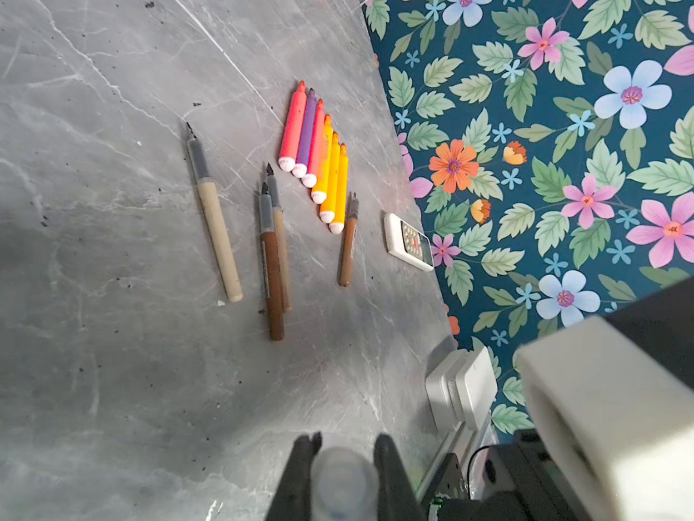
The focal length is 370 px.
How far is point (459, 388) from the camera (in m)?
0.482
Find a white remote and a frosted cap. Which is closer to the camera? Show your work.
White remote: at (408, 242), depth ≈ 53.0 cm
Frosted cap: at (344, 514), depth ≈ 6.8 cm
Depths: 6.8 < 53.0
Closer: frosted cap
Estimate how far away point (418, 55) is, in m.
0.699
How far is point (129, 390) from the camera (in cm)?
19.3
